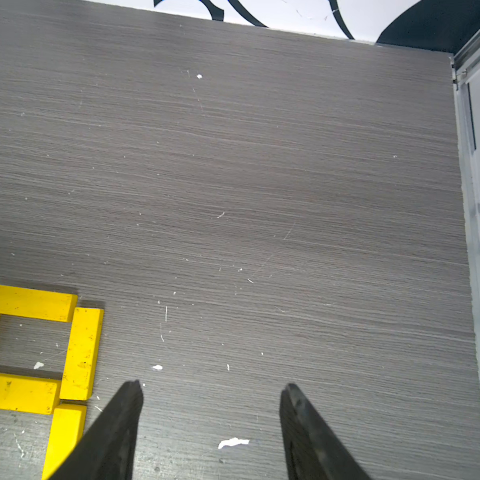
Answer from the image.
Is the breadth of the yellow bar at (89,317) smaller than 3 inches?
Yes.
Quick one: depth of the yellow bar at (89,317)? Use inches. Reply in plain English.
The distance from the camera to the yellow bar at (89,317) is 12.3 inches.
